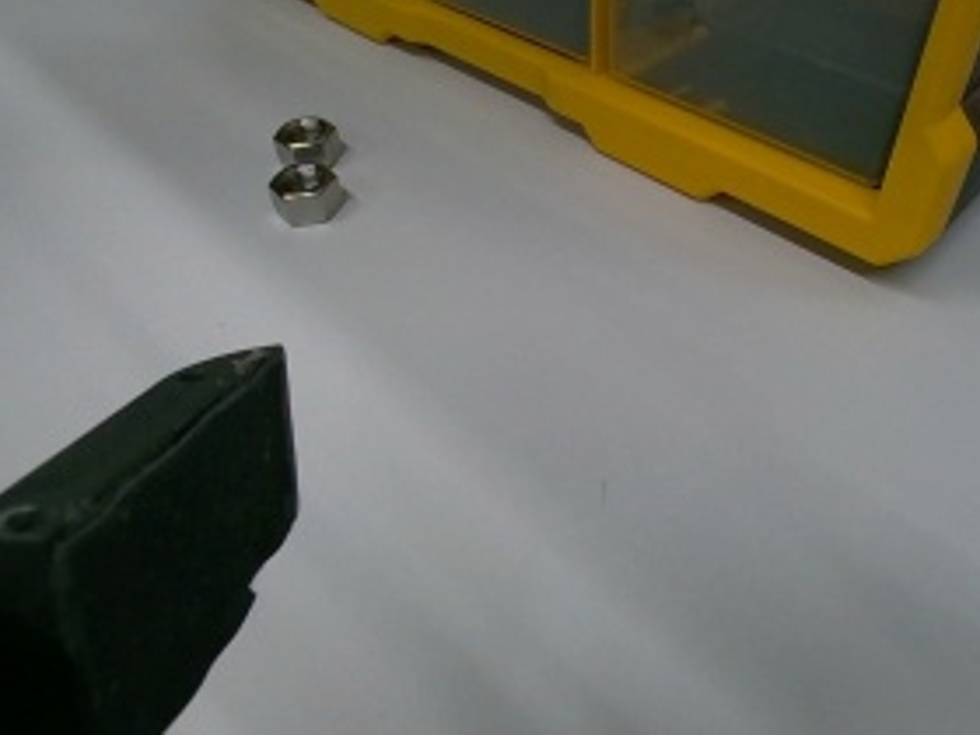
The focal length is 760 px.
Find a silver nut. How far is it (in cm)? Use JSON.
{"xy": [306, 194], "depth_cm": 25.4}
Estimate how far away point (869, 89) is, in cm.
21.7
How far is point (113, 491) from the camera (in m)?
0.056
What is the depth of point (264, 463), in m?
0.075
